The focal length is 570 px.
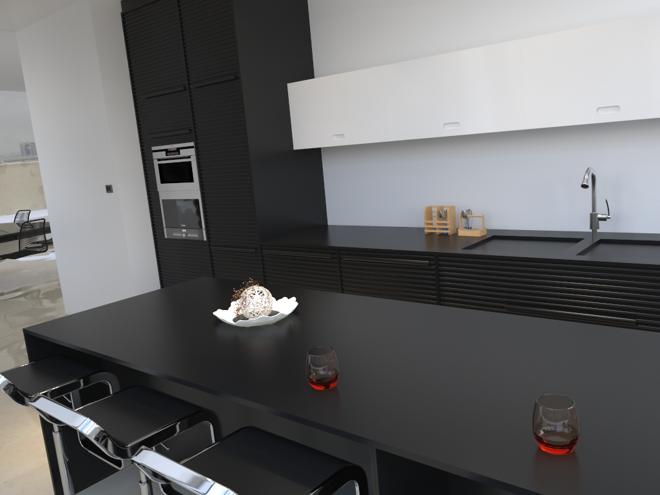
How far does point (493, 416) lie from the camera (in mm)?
1380

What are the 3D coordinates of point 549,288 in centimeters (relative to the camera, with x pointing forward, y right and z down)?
(300, 115, 21)

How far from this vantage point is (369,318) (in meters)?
2.24

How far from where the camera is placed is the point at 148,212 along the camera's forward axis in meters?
5.20

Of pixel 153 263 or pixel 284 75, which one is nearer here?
pixel 284 75

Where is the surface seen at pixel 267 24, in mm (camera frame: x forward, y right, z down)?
(4304, -473, -1682)

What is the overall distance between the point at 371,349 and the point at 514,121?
6.90 feet

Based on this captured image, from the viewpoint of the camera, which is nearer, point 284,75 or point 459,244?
point 459,244

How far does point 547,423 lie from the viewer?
46.4 inches

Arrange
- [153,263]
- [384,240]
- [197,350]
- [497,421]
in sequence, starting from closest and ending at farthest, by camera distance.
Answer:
[497,421]
[197,350]
[384,240]
[153,263]

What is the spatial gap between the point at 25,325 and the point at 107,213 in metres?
1.70

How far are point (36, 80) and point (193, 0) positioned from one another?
7.33ft

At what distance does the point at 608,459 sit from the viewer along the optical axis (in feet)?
3.81

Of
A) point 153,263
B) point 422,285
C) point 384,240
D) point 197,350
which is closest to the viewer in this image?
point 197,350

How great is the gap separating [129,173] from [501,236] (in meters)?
3.23

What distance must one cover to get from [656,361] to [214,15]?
147 inches

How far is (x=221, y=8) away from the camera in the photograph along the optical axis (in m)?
4.14

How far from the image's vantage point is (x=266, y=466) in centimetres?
146

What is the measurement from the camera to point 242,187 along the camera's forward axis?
4.36 meters

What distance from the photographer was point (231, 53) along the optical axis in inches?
164

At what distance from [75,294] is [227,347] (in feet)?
14.8

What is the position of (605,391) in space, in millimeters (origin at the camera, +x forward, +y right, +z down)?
(1456, 702, 367)
